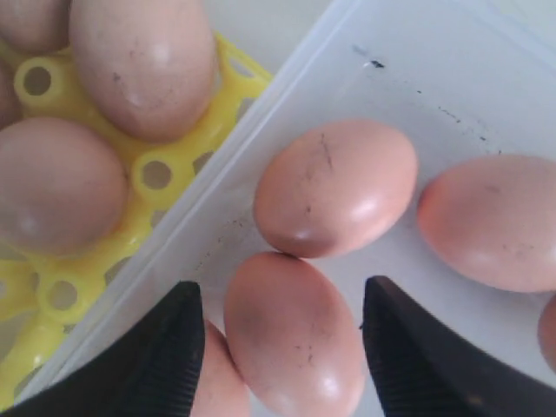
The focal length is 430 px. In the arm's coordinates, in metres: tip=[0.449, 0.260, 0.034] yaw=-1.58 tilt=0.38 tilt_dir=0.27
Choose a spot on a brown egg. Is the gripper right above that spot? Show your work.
Brown egg: at (62, 178)
Spot straight below the gripper: (283, 306)
Error right in the picture ≈ -0.062 m
Error up in the picture ≈ 0.035 m
Picture right, in the arm's axes = (cos(yaw), sin(yaw)) = (cos(-1.58), sin(-1.58)) = (-0.009, -1.000)
Picture up, in the arm's axes = (-sin(yaw), cos(yaw)) = (1.000, -0.009)
Move = error right × picture right + error up × picture up = -0.062 × (-0.009, -1.000) + 0.035 × (1.000, -0.009) = (0.036, 0.062) m
Target = tip + move = (0.449, 0.260) + (0.036, 0.062) = (0.485, 0.322) m
Distance to move = √(0.036² + 0.062²) = 0.072 m
Lined up (within 0.02 m)? 0.072 ≥ 0.02, so no
